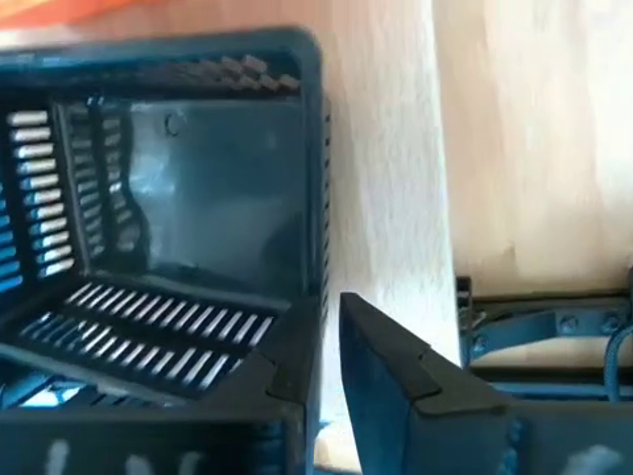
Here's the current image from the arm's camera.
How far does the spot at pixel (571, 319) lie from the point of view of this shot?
Around 25.4 cm.
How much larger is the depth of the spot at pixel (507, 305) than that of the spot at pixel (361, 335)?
Around 19.5 cm.
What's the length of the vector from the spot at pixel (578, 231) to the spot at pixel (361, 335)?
Around 23.8 cm.
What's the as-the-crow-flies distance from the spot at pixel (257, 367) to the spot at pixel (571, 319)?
Around 24.9 cm.
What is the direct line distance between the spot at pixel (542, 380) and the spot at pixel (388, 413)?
Around 25.1 cm.
